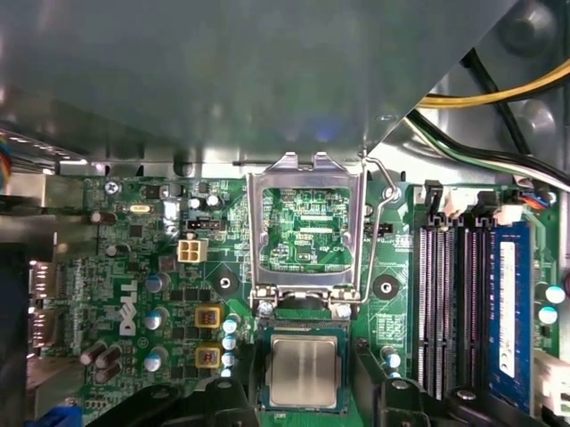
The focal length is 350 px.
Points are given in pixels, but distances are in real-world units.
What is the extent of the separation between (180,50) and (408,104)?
0.182 feet

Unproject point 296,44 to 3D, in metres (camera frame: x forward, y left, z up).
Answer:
(0.060, -0.002, 0.030)

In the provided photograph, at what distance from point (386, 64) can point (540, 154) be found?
151mm

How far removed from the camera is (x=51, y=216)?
140mm

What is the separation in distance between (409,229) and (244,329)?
0.090 meters

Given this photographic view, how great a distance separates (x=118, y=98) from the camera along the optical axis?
0.289ft

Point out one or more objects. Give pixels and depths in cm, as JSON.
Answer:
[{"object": "green motherboard", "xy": [142, 267], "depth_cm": 16.8}, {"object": "cpu", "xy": [304, 371], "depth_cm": 15.6}]

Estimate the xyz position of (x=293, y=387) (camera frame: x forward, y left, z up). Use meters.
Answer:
(0.156, -0.004, -0.076)

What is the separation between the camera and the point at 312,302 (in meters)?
0.161

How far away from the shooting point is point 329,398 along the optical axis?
157 millimetres

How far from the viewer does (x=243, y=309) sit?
0.542 feet

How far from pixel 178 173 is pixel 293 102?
0.100 m

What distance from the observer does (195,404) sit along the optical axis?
0.319 ft

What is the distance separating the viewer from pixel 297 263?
0.542 ft

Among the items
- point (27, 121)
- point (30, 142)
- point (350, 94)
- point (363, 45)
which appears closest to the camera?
point (363, 45)

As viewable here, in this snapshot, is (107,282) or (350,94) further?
(107,282)

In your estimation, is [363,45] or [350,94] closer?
[363,45]

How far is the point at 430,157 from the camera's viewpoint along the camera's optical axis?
0.172m
